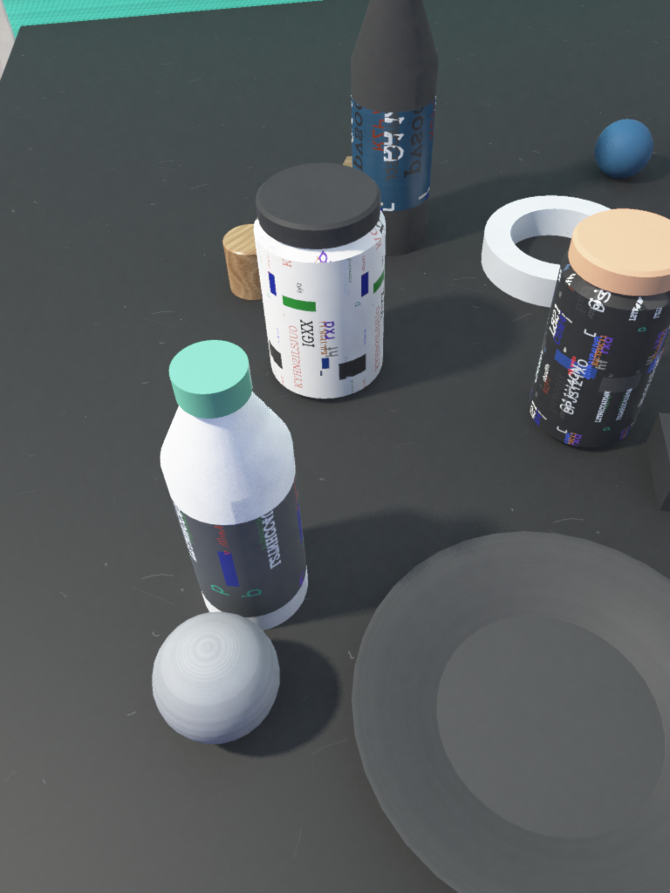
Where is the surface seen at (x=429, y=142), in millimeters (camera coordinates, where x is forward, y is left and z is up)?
(540, -68, 220)

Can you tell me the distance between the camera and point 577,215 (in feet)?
1.926

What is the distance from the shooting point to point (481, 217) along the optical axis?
627 mm

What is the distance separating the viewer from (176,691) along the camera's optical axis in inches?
12.23

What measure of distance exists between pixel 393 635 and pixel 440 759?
2.30 inches

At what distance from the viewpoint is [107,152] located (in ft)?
2.374

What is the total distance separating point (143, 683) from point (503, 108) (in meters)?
0.660

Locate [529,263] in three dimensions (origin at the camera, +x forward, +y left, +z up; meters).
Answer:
(0.542, -0.142, 0.133)

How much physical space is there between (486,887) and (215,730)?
12.2 cm

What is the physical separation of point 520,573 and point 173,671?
0.180 m

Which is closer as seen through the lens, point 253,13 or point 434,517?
point 434,517

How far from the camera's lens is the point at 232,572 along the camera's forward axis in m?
0.339

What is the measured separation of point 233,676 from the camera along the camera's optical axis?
1.020ft

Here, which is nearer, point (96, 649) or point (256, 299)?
point (96, 649)

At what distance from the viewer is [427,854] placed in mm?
291

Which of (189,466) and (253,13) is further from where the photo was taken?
(253,13)

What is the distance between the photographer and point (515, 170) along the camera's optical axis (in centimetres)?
67.6
